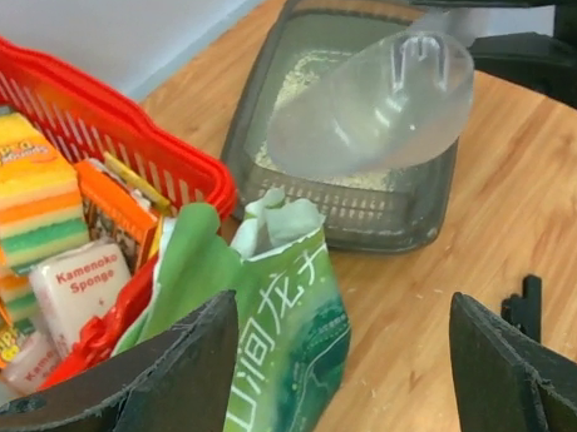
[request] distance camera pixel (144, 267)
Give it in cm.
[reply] 36.5
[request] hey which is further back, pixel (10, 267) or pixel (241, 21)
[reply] pixel (241, 21)
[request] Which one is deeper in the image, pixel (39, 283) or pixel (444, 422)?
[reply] pixel (444, 422)
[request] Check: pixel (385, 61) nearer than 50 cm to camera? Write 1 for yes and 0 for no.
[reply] 1
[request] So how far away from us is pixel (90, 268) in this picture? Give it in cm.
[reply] 45.4
